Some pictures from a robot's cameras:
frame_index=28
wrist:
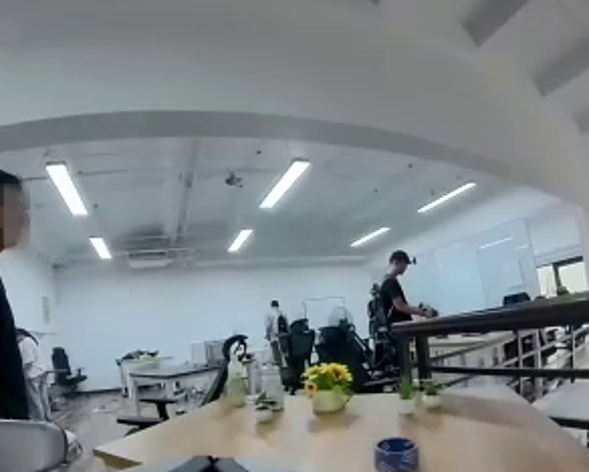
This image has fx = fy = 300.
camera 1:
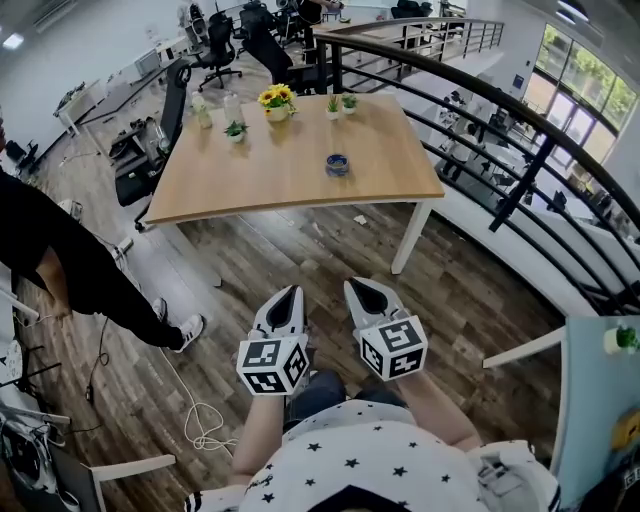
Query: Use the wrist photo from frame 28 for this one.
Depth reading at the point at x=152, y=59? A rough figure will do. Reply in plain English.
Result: Along the camera's viewing axis, the point at x=152, y=59 is 5 ft out.
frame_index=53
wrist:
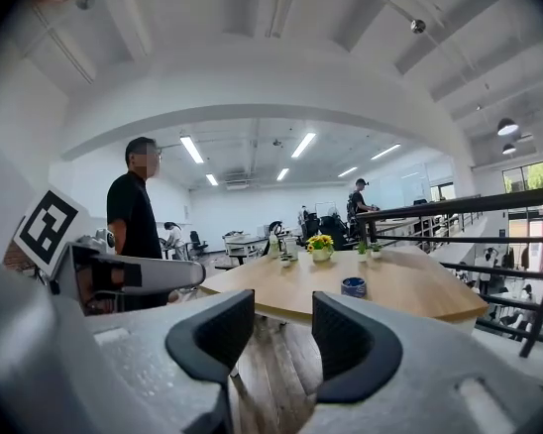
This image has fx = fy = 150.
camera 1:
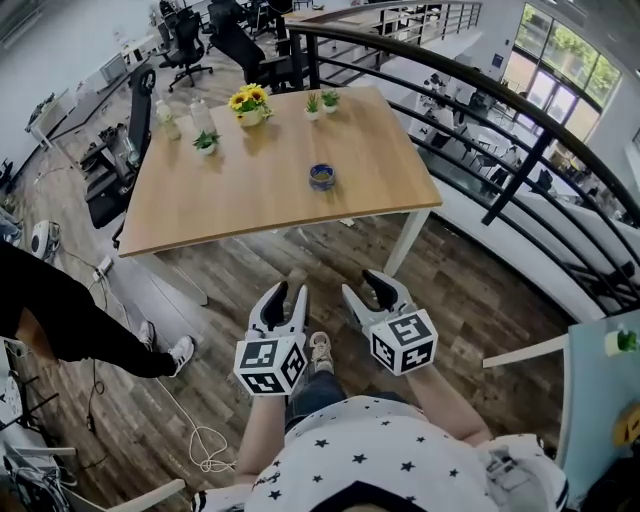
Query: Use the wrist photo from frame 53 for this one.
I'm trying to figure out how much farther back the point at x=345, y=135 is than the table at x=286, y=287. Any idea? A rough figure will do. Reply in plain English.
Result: How much farther the point at x=345, y=135 is than the table at x=286, y=287 from the camera: 10 ft.
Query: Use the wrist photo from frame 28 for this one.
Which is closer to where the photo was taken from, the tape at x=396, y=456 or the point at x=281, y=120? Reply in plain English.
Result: The tape at x=396, y=456 and the point at x=281, y=120 differ in depth, and the closer of them is the tape at x=396, y=456.
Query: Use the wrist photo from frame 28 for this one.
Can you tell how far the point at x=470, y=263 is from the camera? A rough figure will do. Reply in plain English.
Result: The z-distance from the camera to the point at x=470, y=263 is 17 ft.
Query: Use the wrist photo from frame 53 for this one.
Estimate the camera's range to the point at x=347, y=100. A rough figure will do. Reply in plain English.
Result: The point at x=347, y=100 lies at roughly 5 ft from the camera.
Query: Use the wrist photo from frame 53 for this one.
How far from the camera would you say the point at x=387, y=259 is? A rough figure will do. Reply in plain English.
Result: The distance from the camera to the point at x=387, y=259 is 2 ft.
